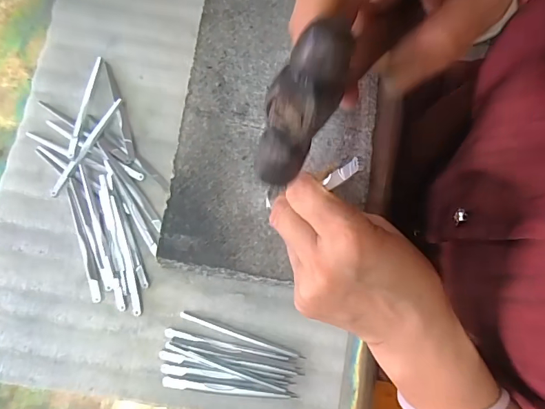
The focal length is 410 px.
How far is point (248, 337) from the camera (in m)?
0.335
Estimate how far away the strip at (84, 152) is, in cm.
36.1
